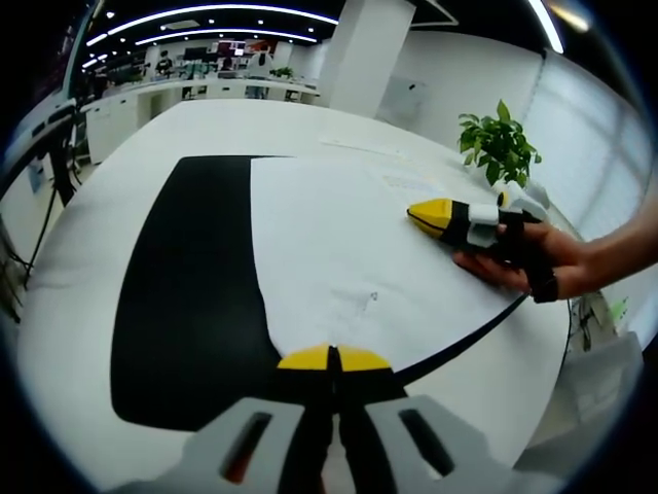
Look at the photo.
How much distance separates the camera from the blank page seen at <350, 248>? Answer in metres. Maybe 0.190 metres.
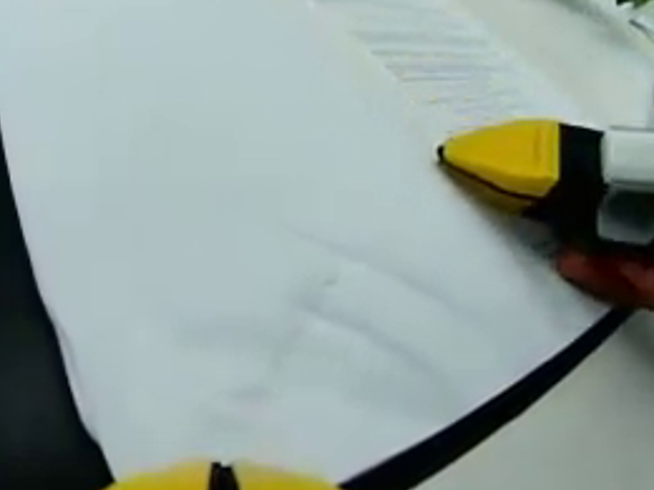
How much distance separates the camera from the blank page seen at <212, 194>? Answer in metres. Maybe 0.178 metres.
